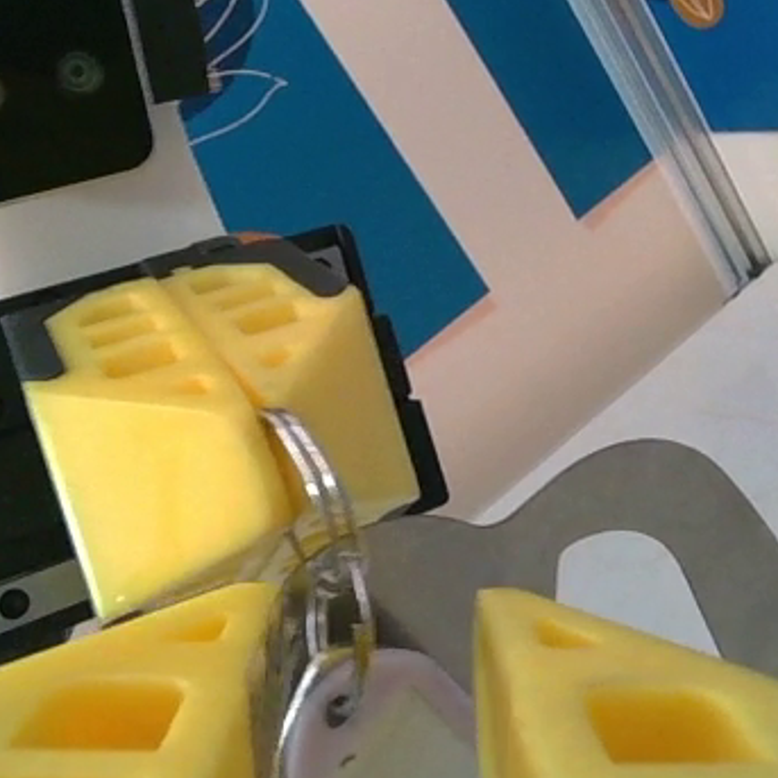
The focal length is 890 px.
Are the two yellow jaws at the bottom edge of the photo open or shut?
Open
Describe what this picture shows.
A pair of yellow gripper jaws holds a metal ring linked to a pale tag, with two more yellow jaws in the foreground and a blue and pale pink surface behind.
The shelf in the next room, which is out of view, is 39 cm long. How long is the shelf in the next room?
The shelf in the next room is 39 cm long.
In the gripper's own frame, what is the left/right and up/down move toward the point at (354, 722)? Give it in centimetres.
Translate 0.3 centimetres left and 1.0 centimetres down.
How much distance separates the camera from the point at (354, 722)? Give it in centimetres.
9.5 centimetres, roughly.
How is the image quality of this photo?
The photo is brightly lit but a little soft and grainy.
